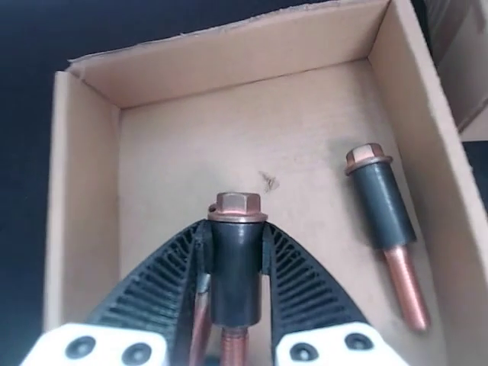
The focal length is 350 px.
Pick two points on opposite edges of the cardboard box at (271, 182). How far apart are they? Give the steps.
Physical span ≈ 15.6 cm
Edge pixels: (50, 182), (473, 182)
Span in pixels = 473 − 50 = 423 px
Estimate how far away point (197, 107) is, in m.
0.184
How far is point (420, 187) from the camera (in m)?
0.146
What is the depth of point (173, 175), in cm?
17.7
